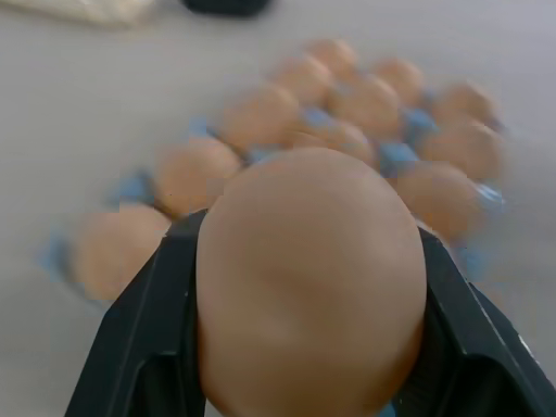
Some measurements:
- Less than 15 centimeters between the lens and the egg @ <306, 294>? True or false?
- true
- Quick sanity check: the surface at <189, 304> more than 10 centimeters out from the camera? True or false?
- false
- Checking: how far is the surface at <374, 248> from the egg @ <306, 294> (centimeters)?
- approx. 1.2 centimeters
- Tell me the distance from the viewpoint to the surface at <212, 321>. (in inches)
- approx. 2.5 inches
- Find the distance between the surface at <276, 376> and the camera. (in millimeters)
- approx. 61 millimeters
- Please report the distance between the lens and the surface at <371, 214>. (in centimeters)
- approx. 6.7 centimeters
